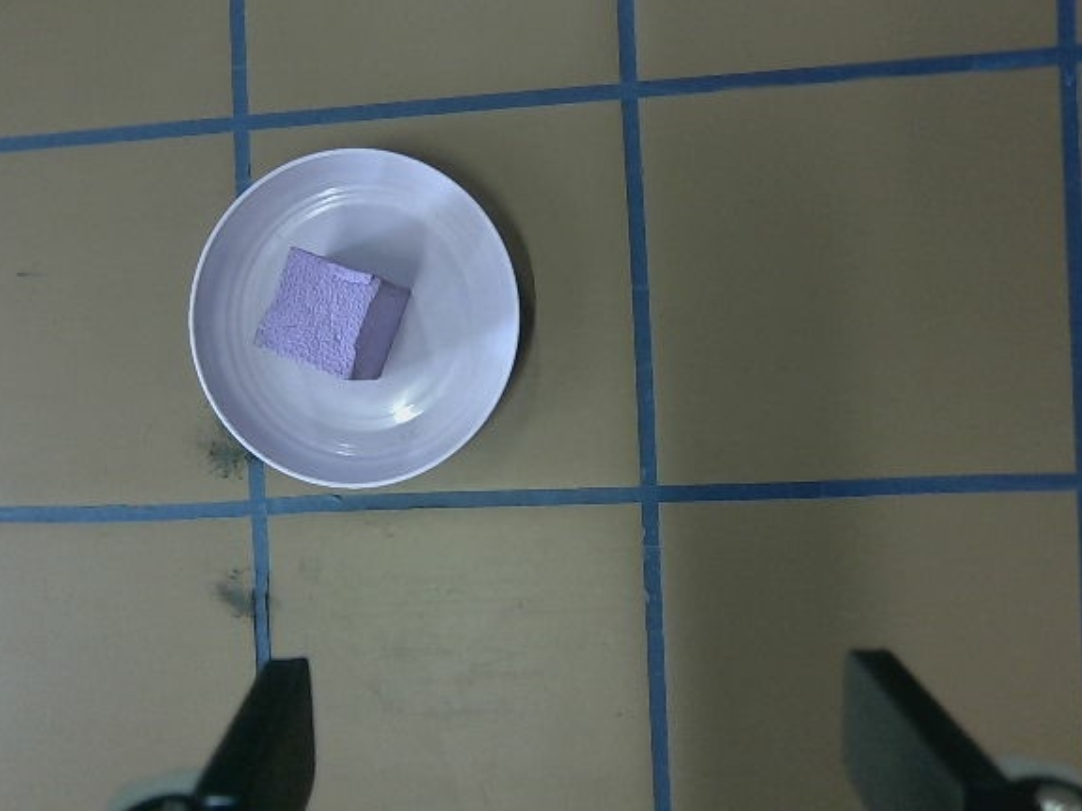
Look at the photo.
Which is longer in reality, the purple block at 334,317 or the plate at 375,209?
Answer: The plate.
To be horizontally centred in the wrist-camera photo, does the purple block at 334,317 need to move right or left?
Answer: Right.
